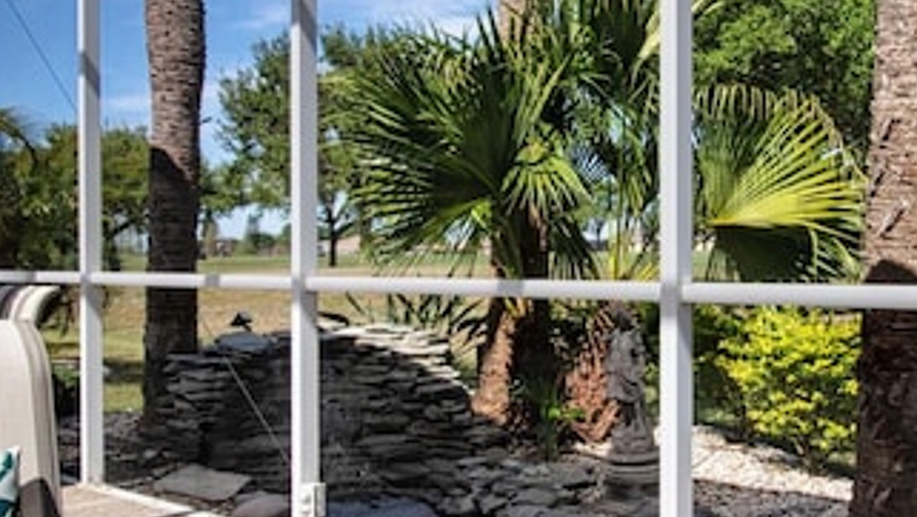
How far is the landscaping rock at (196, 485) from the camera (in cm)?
481.1
